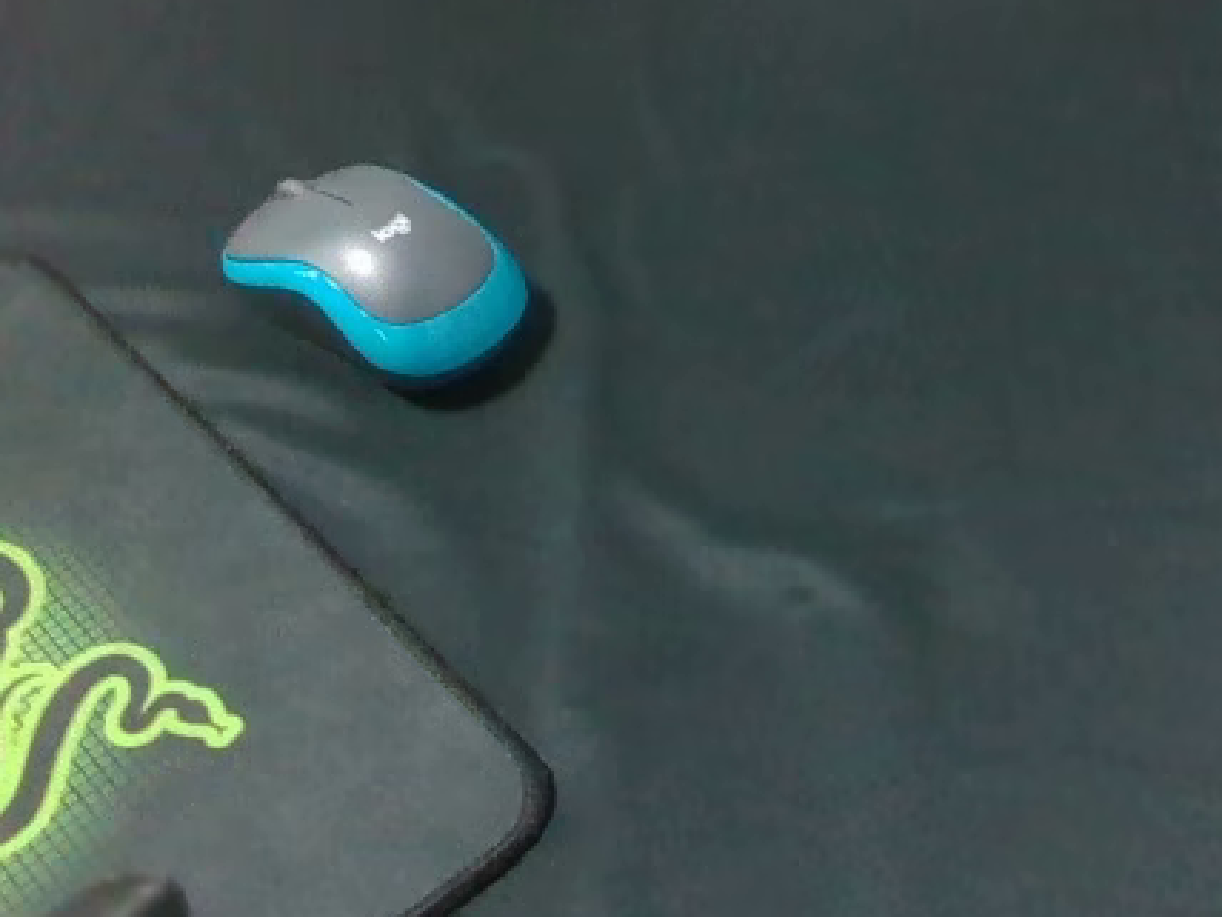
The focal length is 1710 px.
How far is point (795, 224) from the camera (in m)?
0.532
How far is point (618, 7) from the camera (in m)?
0.610
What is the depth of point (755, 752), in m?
0.408
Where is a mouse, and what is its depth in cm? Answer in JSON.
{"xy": [378, 269], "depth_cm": 46.4}
